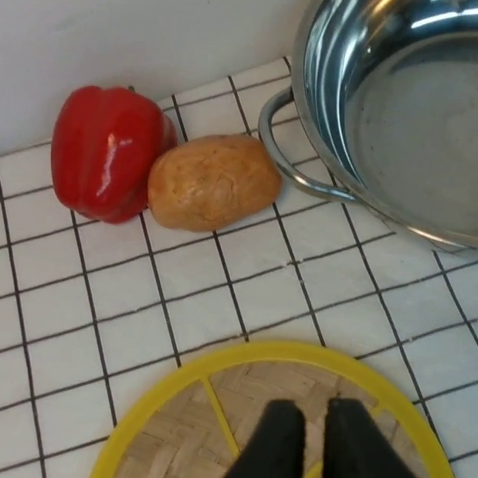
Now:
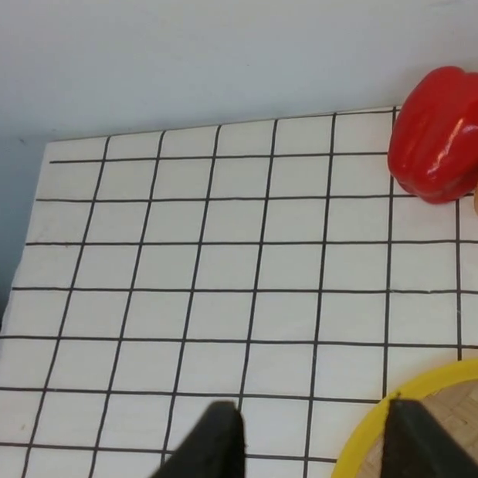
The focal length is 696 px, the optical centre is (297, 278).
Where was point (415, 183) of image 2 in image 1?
[89, 208]
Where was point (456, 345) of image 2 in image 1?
[174, 354]
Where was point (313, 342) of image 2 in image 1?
[30, 399]
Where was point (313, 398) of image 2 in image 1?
[43, 457]
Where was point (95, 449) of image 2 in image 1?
out of view
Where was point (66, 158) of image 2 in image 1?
out of view
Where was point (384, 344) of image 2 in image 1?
[104, 376]
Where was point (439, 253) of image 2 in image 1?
[136, 270]
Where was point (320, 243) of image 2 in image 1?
[13, 294]
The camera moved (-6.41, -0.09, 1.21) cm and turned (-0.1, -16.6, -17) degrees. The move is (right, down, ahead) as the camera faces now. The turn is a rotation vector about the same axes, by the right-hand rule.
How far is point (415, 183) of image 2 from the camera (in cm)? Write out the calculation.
Match in image 1: (89, 208)
Lens distortion: small
With the camera's turn undone = (89, 208) rotated by (0.1, 16.6, 17) degrees = (322, 183)
Parallax in x = 322 - 415 = -93 px
Pixels from centre = 322 - 297 = 25 px
Depth = (focal length * move right - pixels from centre * move ahead) / parallax = (696 * (-6.41) - 25 * 1.21) / (-93) = (-4461.36 - 30.25) / (-93) = -4491.61 / (-93) = 48.3 cm
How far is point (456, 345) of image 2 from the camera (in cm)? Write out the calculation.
Match in image 1: (174, 354)
Lens distortion: small
With the camera's turn undone = (174, 354) rotated by (0.1, 16.6, 17) degrees = (358, 343)
Parallax in x = 358 - 456 = -98 px
Pixels from centre = 358 - 297 = 61 px
Depth = (focal length * move right - pixels from centre * move ahead) / parallax = (696 * (-6.41) - 61 * 1.21) / (-98) = (-4461.36 - 73.81) / (-98) = -4535.17 / (-98) = 46.3 cm
